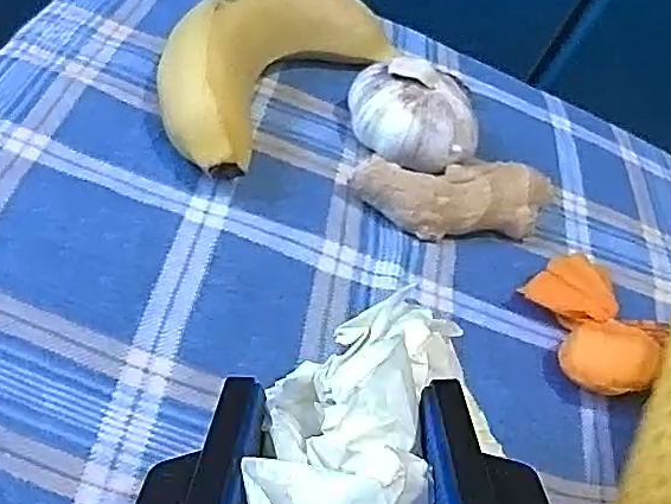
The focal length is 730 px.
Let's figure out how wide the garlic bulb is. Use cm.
about 5.0cm
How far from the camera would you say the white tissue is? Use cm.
about 9.6cm
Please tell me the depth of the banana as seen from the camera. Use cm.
about 29.4cm
